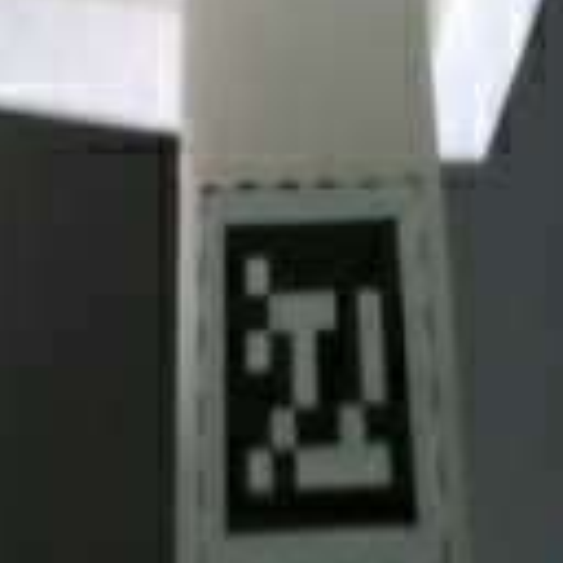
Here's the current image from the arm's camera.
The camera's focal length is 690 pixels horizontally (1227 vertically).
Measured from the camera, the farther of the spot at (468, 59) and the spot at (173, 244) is the spot at (173, 244).
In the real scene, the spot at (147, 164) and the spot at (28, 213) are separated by 1.5 inches, point to point.
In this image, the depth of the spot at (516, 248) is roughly 9.4 inches.
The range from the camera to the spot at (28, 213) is 8.4 inches.
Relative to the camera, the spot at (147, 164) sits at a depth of 8.3 inches.
